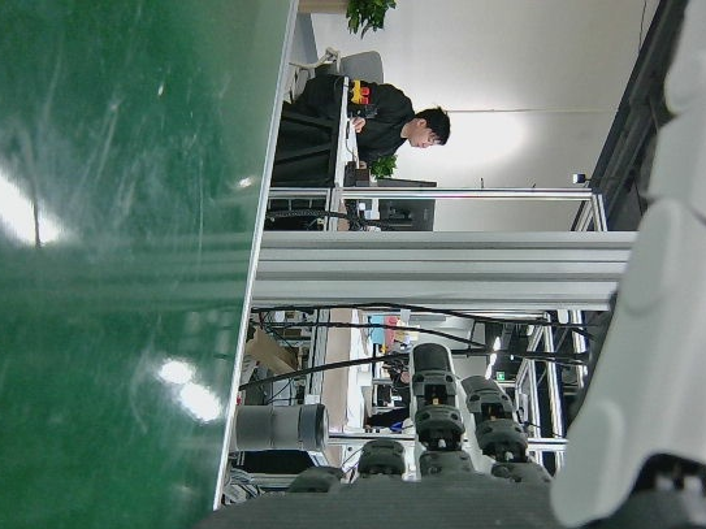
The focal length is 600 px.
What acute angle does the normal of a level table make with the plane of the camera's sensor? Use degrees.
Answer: 6
